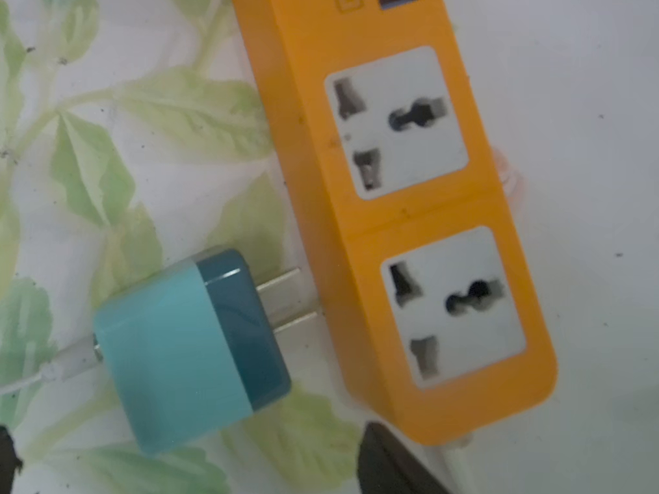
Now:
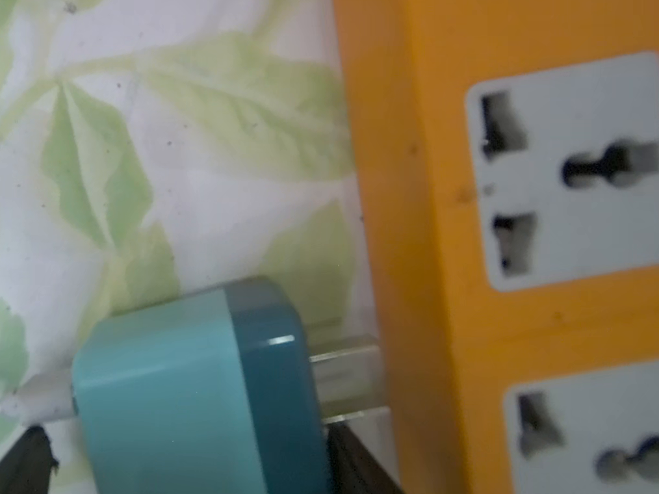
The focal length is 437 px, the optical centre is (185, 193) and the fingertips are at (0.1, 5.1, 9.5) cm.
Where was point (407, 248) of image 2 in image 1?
[312, 191]
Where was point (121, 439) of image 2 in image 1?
[135, 370]
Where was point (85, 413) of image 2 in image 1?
[107, 354]
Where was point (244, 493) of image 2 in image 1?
[228, 391]
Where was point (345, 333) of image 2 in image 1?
[284, 268]
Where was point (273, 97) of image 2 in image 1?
[212, 106]
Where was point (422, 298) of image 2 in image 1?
[323, 216]
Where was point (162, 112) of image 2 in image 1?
[135, 125]
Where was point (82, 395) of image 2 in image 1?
[103, 341]
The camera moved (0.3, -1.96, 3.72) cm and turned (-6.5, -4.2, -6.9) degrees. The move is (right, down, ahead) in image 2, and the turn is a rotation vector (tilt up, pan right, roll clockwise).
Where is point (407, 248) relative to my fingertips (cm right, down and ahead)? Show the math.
In image 1: (312, 191)
Lens distortion: small
Corrected for the turn = (312, 191) rotated by (6.5, 4.2, 6.9) degrees = (351, 158)
Shift in y = 158 - 248 = -90 px
Pixels from centre = 158 - 193 = -35 px
Depth = (focal length · move down - pixels from centre · move ahead) / shift = (437 · (-1.96) - (-35) · 3.72) / (-90) = (-856.52 - (-130.2)) / (-90) = -726.32 / (-90) = 8.1 cm
Right of the camera = (x - centre x) · depth / focal length = (407 - 185) · 8.1 / 437 = 4.1 cm
Down from the camera = (y - centre y) · depth / focal length = (248 - 193) · 8.1 / 437 = 1.0 cm
From the fingertips = (right, down, depth) - fingertips = (4.1, 1.0, 8.1) - (0.1, 5.1, 9.5) = (4.0, -4.1, -1.4) cm
Is that point where the fingertips would close? no
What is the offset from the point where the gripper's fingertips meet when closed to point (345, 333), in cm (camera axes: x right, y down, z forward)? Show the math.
In image 1: (284, 268)
Lens distortion: small
Corrected for the turn = (284, 268) rotated by (6.5, 4.2, 6.9) degrees = (310, 232)
Shift in y = 232 - 333 = -101 px
Pixels from centre = 232 - 193 = 39 px
Depth = (focal length · move down - pixels from centre · move ahead) / shift = (437 · (-1.96) - 39 · 3.72) / (-101) = (-856.52 - 145.08) / (-101) = -1001.6 / (-101) = 9.9 cm
Right of the camera ≈ 3.6 cm
Down from the camera ≈ 3.0 cm
From the fingertips = (right, down, depth) - fingertips = (3.6, 3.0, 9.9) - (0.1, 5.1, 9.5) = (3.5, -2.1, 0.4) cm
Is that point where the fingertips would close? maybe
